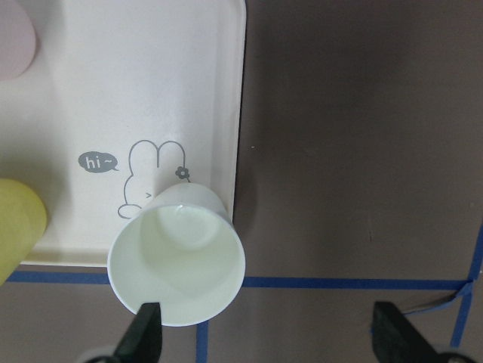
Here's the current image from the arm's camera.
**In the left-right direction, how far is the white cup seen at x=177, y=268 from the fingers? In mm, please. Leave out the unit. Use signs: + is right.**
-62

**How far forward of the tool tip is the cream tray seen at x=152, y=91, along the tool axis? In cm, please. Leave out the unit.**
10.5

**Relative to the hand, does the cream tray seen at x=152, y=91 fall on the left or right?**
left

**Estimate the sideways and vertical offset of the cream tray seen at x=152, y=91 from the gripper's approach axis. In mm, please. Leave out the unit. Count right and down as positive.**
-79, -112

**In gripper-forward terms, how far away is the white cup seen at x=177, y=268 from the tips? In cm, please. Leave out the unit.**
9.7

